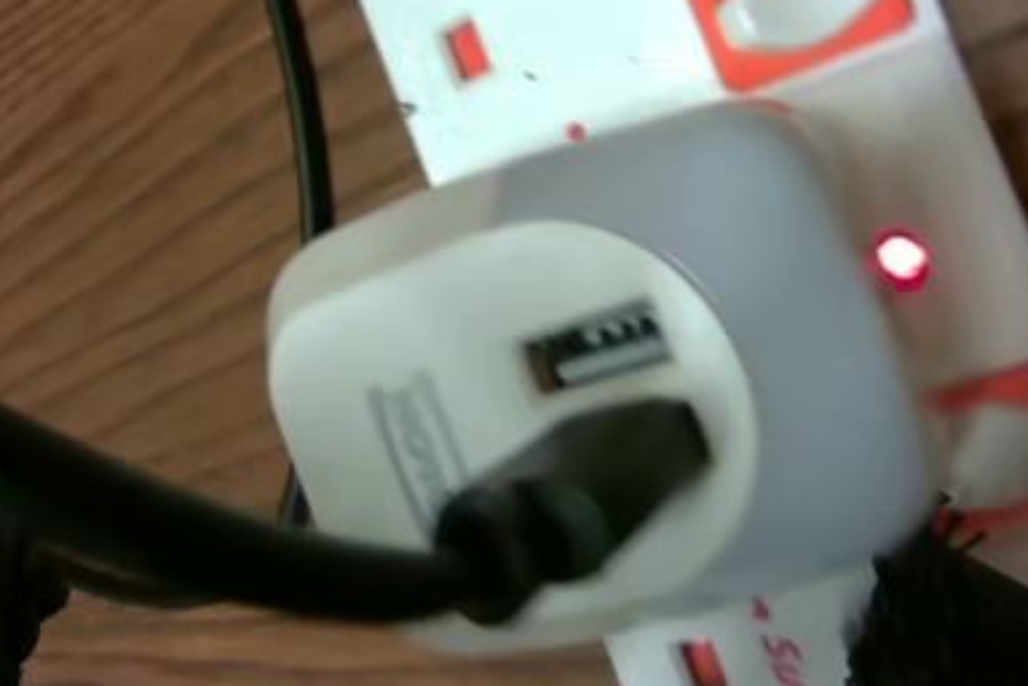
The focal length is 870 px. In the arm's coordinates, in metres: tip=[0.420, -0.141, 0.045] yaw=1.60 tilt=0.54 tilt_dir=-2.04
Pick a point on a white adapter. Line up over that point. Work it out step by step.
White adapter: pixel (625, 271)
Where the gripper would land: (612, 420)
Error right in the image ≈ 0.019 m
Error up in the image ≈ 0.036 m
Image right, in the arm's axes = (cos(yaw), sin(yaw)) = (cos(1.60), sin(1.60)) = (-0.029, 1.000)
Image up, in the arm's axes = (-sin(yaw), cos(yaw)) = (-1.000, -0.029)
Move = error right · image right + error up · image up = 0.019 · (-0.029, 1.000) + 0.036 · (-1.000, -0.029) = (-0.037, 0.018) m
Goal = tip + move = (0.420, -0.141) + (-0.037, 0.018) = (0.383, -0.123) m
Distance to move = √((-0.037)² + 0.018²) = 0.041 m
Lined up already (within 0.02 m)? 0.041 ≥ 0.02, so no
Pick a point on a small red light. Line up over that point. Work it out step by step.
Small red light: pixel (900, 250)
Where the gripper would land: (612, 420)
Error right in the image ≈ 0.040 m
Error up in the image ≈ 0.036 m
Image right, in the arm's axes = (cos(yaw), sin(yaw)) = (cos(1.60), sin(1.60)) = (-0.029, 1.000)
Image up, in the arm's axes = (-sin(yaw), cos(yaw)) = (-1.000, -0.029)
Move = error right · image right + error up · image up = 0.040 · (-0.029, 1.000) + 0.036 · (-1.000, -0.029) = (-0.037, 0.039) m
Goal = tip + move = (0.420, -0.141) + (-0.037, 0.039) = (0.383, -0.102) m
Distance to move = √((-0.037)² + 0.039²) = 0.054 m
Lined up already (within 0.02 m)? 0.054 ≥ 0.02, so no
